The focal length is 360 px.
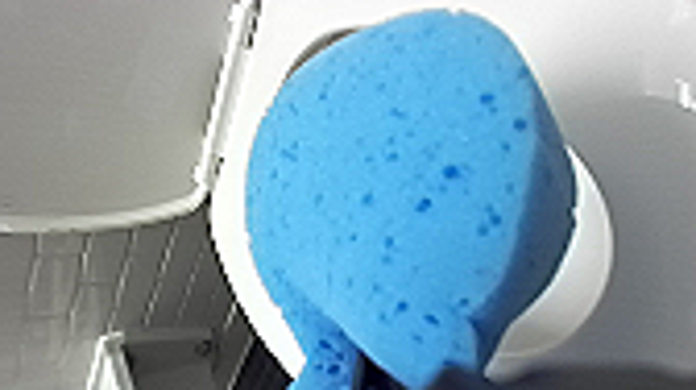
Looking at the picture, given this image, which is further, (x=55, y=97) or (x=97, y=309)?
(x=97, y=309)

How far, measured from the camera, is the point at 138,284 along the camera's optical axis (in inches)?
32.81

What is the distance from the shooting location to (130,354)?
88.5cm

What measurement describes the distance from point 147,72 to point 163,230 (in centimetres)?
48.5

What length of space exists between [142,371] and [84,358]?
14.4 centimetres

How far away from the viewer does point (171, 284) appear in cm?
89.7

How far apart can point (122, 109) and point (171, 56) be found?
0.081 metres

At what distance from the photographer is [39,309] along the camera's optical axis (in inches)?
28.56

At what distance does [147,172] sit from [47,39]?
15.5 cm

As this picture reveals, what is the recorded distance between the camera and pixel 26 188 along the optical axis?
36.7 cm

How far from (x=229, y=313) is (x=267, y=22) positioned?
0.913 metres

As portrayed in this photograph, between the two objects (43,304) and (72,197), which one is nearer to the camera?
(72,197)

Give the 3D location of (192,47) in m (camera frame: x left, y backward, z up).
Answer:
(0.162, -0.402, 0.168)

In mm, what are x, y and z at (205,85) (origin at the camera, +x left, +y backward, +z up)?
(154, -417, 131)

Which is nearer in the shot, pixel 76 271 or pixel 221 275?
pixel 76 271

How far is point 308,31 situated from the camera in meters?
0.342

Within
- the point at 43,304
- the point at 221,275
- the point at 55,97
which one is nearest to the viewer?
the point at 55,97

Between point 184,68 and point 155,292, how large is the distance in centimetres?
65.7

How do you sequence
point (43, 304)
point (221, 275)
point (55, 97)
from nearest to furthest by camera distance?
point (55, 97) < point (43, 304) < point (221, 275)

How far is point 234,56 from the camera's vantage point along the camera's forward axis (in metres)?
0.400

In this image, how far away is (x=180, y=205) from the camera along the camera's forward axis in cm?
44.2

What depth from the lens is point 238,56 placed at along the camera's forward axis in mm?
400

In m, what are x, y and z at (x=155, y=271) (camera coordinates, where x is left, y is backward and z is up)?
(0.428, -0.846, -0.172)
